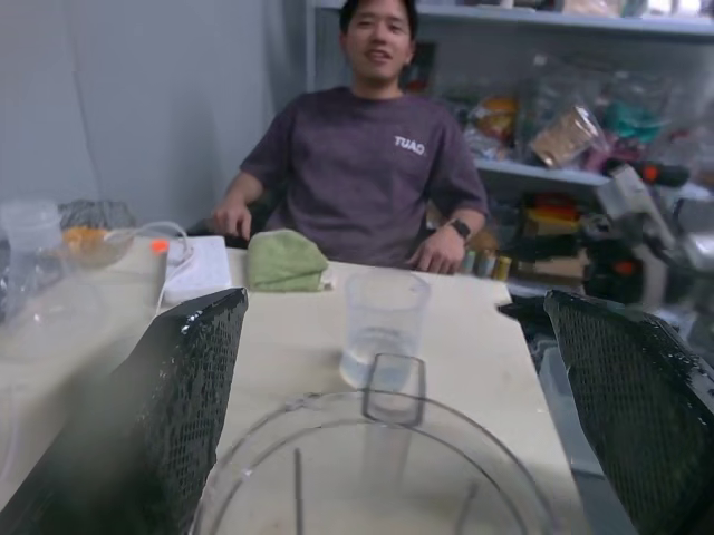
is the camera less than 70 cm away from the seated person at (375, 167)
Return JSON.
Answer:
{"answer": false}
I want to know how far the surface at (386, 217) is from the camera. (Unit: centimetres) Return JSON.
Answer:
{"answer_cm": 102.9}
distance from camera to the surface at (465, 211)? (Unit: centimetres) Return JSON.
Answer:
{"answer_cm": 103.6}
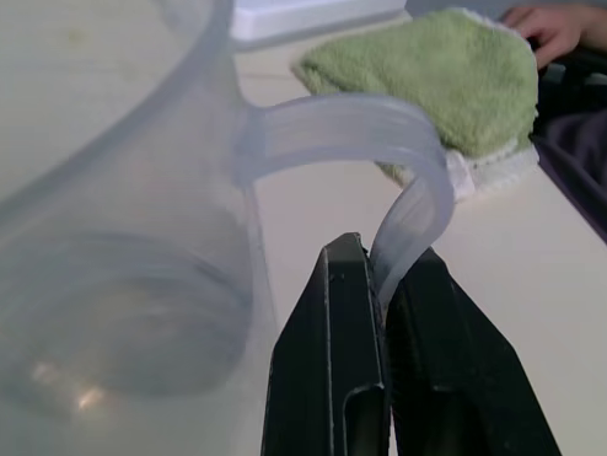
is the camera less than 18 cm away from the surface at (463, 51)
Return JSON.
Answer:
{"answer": false}
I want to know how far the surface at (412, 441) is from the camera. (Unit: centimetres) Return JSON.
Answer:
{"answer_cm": 6.4}
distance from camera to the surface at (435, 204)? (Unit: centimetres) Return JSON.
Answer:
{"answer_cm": 7.5}
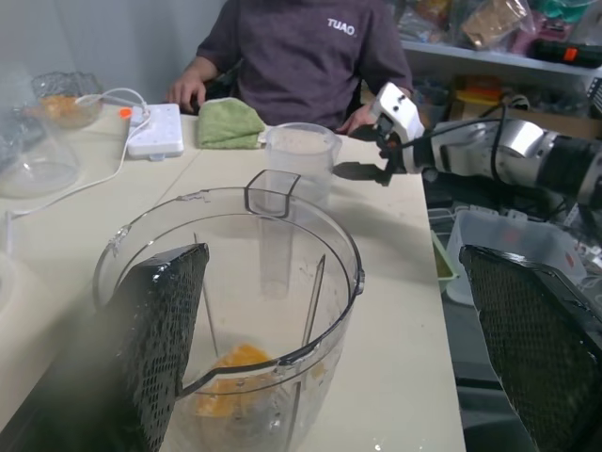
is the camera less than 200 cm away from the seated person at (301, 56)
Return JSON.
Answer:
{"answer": true}
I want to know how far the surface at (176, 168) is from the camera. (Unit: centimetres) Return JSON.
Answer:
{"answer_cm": 60.6}
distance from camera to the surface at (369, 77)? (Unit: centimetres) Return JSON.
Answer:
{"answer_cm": 101.9}
